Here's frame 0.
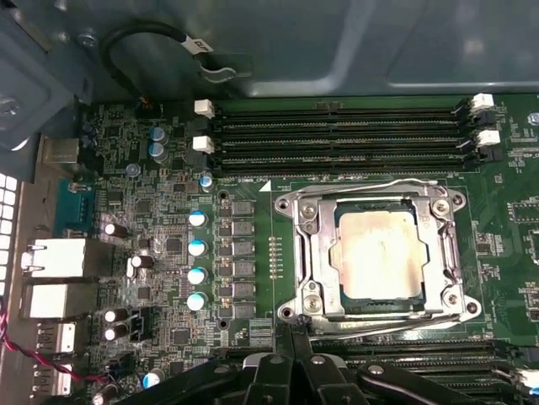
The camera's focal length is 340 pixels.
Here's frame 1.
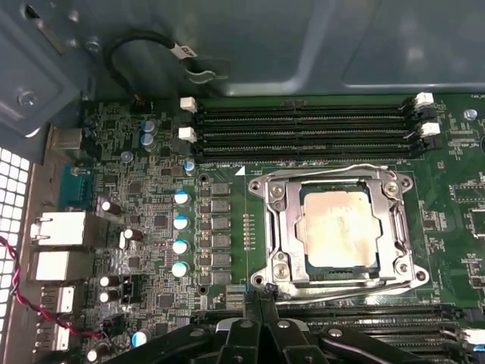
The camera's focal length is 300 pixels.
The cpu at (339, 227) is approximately 0.049 m in width.
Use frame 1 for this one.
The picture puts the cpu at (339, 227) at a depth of 0.172 m.
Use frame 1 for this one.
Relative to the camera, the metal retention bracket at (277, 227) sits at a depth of 0.175 m.
